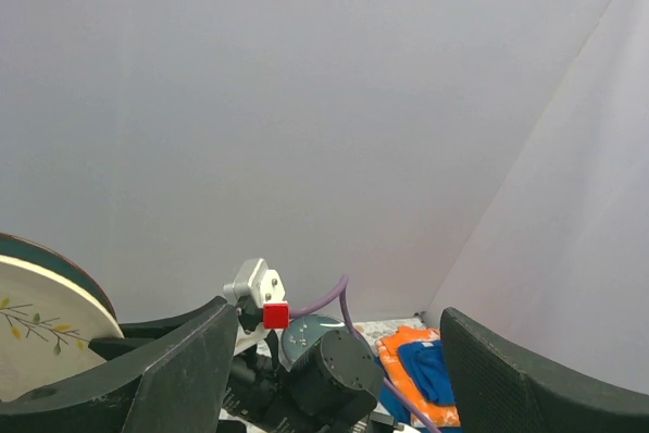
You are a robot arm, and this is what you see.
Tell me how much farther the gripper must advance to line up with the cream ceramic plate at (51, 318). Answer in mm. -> 110
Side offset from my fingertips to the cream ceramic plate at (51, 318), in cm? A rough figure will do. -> 24 left
